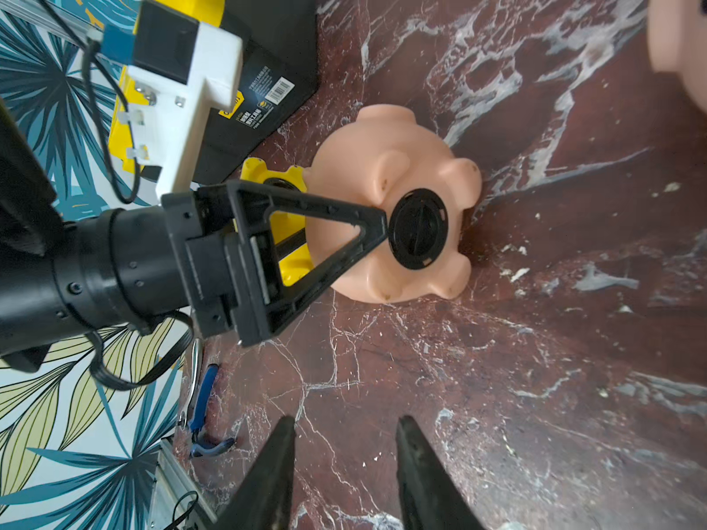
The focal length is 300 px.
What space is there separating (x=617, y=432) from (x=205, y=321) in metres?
0.207

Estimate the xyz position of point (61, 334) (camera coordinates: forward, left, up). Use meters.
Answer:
(0.142, 0.145, -0.032)

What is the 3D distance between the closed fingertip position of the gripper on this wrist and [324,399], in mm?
220

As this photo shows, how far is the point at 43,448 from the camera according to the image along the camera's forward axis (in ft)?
1.640

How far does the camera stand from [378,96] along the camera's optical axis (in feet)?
1.000

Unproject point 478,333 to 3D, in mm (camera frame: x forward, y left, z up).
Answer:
(206, -85, -43)

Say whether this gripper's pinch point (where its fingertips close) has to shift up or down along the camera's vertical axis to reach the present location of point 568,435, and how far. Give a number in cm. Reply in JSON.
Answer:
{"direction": "down", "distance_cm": 3.7}

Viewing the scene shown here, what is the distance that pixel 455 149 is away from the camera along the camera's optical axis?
23.6 centimetres

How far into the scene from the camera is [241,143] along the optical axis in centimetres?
46.3

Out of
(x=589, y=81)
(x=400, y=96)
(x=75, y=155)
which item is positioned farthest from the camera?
(x=75, y=155)

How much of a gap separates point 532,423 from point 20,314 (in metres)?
0.269

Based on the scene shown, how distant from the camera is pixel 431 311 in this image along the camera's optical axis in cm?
23.2

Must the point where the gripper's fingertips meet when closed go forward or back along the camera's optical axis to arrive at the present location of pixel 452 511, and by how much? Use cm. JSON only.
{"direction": "back", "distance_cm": 3.4}

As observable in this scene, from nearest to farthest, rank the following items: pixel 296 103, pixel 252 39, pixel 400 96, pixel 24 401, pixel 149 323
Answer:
pixel 149 323, pixel 400 96, pixel 252 39, pixel 296 103, pixel 24 401

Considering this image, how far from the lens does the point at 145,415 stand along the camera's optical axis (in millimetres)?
606

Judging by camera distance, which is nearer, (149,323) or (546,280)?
(149,323)

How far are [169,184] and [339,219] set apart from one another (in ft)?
0.277

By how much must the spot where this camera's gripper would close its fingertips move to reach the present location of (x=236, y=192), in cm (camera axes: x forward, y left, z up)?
(1.7, 4.2, 7.5)

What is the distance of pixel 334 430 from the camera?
285 millimetres

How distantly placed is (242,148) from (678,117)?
0.484m

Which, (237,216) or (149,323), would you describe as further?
(149,323)

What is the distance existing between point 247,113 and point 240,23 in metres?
0.123

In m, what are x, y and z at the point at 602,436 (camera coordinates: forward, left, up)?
(0.158, -0.127, -0.082)

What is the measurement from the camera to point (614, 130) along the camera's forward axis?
0.170 metres

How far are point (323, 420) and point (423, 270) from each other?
19.8 cm

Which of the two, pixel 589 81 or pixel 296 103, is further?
pixel 296 103

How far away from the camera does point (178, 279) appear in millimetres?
148
